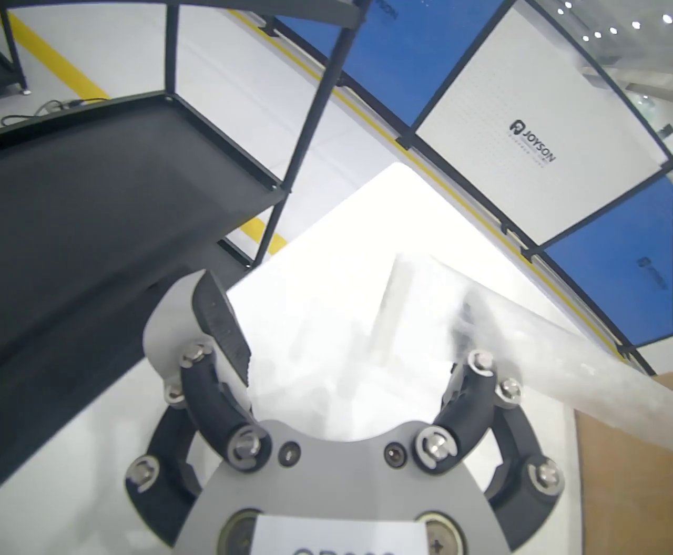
which is nearer, the surface at column 602, row 196 or the surface at column 462, row 232
Options: the surface at column 462, row 232 | the surface at column 602, row 196
the surface at column 462, row 232

I'd like the distance from the camera to the surface at column 111, row 373.
Options: 0.12 m | 0.25 m | 0.55 m
0.55 m

Based on this photo, what's the distance between the surface at column 182, row 82 and the surface at column 583, row 37?
Options: 1.09 m | 2.40 m
2.40 m

Measure how far the surface at column 492, row 256 and the surface at column 111, row 373 are from each other.
Options: 0.42 m | 1.61 m | 3.15 m | 0.82 m
0.82 m

what's the gap in depth from the surface at column 583, row 37 to the surface at column 545, row 182
Options: 0.58 m | 0.28 m
0.58 m

How far off is the surface at column 182, row 82 from whoever took this picture?
Options: 1.19 m | 0.73 m
1.19 m

Please compute the straight-line distance between the surface at column 462, row 232 and the surface at column 545, row 182.
Options: 1.51 m | 2.19 m
2.19 m

